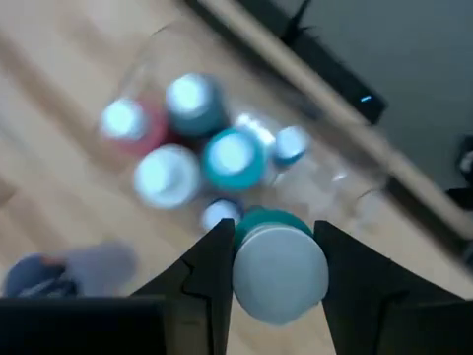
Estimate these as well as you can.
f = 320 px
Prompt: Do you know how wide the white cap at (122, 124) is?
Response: Approximately 0.033 m.

